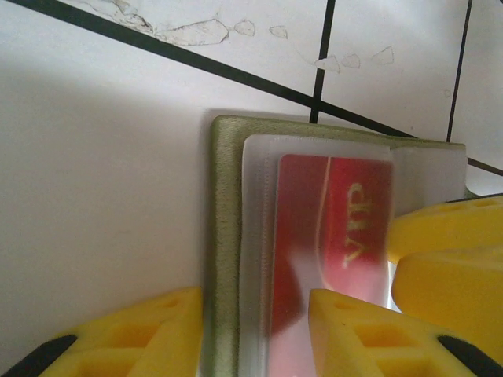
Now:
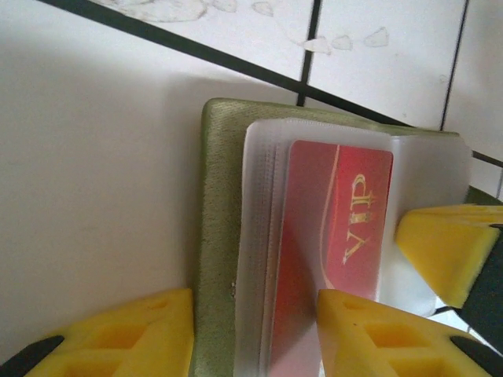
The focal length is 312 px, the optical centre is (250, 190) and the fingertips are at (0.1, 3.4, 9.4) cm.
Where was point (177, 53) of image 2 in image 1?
[202, 72]
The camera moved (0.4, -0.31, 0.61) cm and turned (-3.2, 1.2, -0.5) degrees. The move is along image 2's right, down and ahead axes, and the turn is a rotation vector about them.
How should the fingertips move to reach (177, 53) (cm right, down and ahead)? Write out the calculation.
Match in image 1: (202, 72)
Lens distortion: small
Without the rotation = (202, 72) rotated by (3.2, -1.2, 0.5) degrees = (195, 51)
Parallax in x = 195 − 177 = 18 px
Pixels from centre = 195 − 250 = -55 px
Depth = (focal length × move right − pixels from centre × move ahead) ÷ parallax = (312 × 0.4 − (-55) × 0.61) ÷ 18 = (124.8 − (-33.55)) ÷ 18 = 158.35 ÷ 18 = 8.8 cm
Right of the camera = (x − centre x) × depth ÷ focal length = (177 − 250) × 8.8 ÷ 312 = -2.1 cm
Down from the camera = (y − centre y) × depth ÷ focal length = (53 − 190) × 8.8 ÷ 312 = -3.9 cm
From the fingertips = (right, down, depth) − fingertips = (-2.1, -3.9, 8.8) − (0.1, 3.4, 9.4) = (-2.2, -7.3, -0.6) cm
If I closed now, would that point be between the fingertips? no
